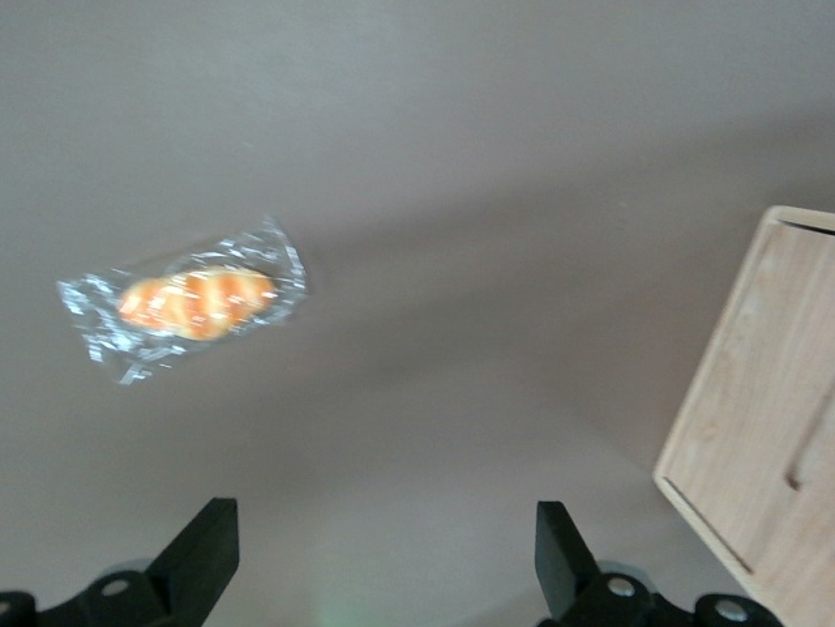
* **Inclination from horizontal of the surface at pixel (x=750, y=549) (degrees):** 87°
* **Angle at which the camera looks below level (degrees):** 69°
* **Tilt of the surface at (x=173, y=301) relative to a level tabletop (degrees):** 15°
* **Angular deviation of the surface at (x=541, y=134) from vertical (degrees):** 90°
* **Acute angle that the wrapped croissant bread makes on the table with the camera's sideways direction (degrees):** 8°
